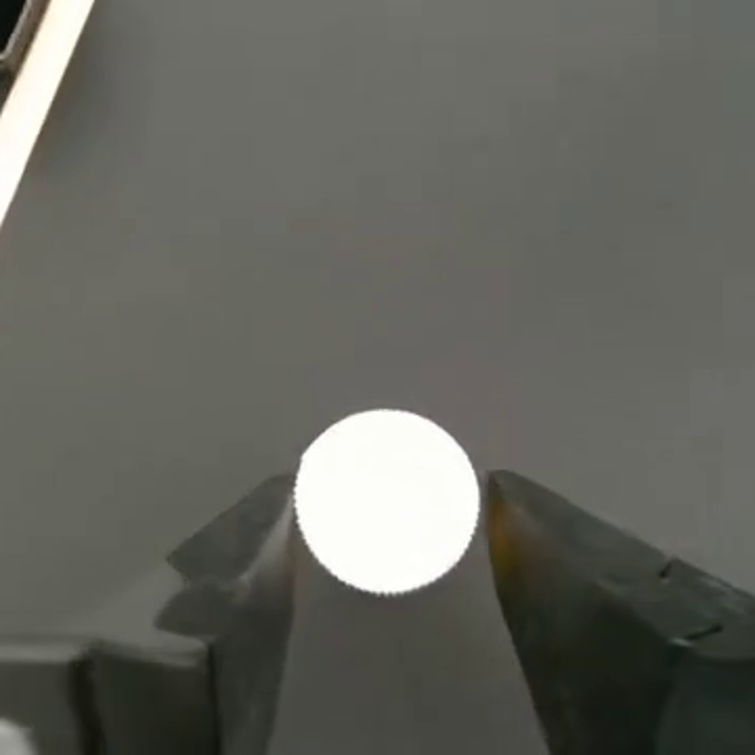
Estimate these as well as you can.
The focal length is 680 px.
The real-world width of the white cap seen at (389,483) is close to 2.7 centimetres.
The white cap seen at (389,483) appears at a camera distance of 10.2 centimetres.
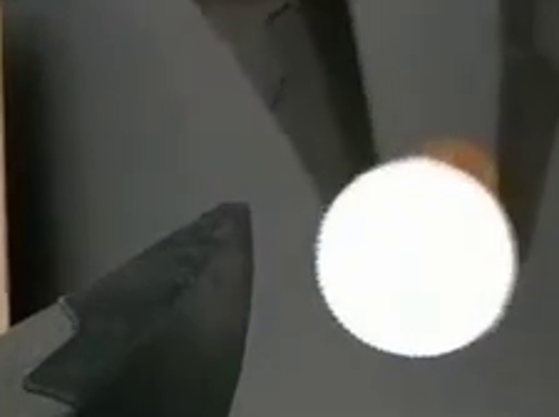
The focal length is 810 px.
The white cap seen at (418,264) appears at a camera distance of 10.5 centimetres.
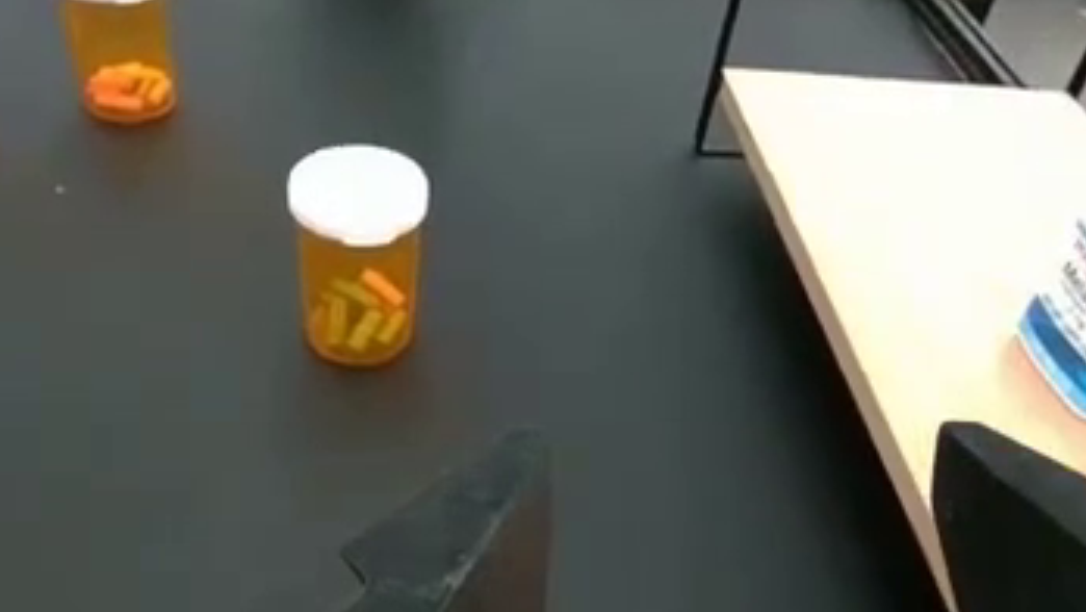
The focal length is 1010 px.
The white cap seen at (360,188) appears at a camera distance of 33.3 centimetres.
